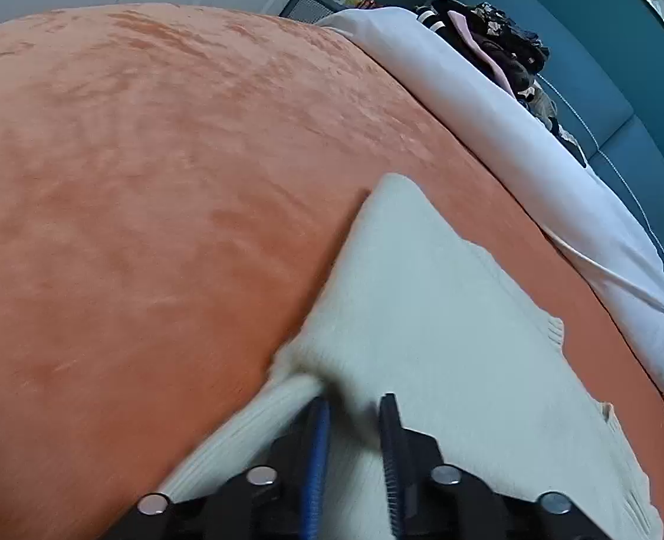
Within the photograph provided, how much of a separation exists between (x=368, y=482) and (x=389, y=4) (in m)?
1.851

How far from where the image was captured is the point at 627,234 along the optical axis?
0.724 meters

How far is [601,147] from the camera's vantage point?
123.3 cm

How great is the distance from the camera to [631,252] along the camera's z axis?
717 millimetres

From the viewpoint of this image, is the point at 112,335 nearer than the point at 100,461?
No

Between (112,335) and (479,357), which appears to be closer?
(112,335)

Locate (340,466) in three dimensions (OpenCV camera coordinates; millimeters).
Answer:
(2, 64, 106)

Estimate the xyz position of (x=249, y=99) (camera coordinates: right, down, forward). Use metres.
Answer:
(-0.059, -0.123, 0.236)

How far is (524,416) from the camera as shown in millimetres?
175

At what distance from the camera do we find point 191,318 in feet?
0.382

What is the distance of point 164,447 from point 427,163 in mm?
385

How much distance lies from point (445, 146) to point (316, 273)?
440 mm

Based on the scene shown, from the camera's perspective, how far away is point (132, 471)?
76 mm

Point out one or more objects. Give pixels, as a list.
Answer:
- sweater [443,343]
- teal headboard [650,124]

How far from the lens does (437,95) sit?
0.625m

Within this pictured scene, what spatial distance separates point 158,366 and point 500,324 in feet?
0.665

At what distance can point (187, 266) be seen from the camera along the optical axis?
0.420 feet

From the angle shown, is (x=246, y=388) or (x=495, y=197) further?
(x=495, y=197)
